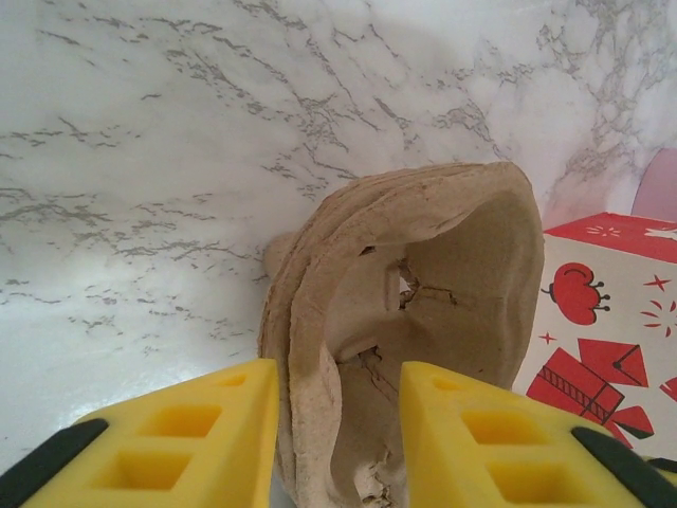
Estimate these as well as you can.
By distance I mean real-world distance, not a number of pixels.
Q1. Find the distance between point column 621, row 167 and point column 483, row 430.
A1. 33.1 cm

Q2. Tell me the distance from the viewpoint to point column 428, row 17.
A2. 15.7 cm

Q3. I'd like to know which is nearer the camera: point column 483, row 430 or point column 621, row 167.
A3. point column 483, row 430

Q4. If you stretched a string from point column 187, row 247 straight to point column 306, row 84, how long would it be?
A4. 6.3 cm

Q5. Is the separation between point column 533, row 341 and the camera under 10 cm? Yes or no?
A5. no

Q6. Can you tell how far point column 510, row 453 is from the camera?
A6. 5.8 cm

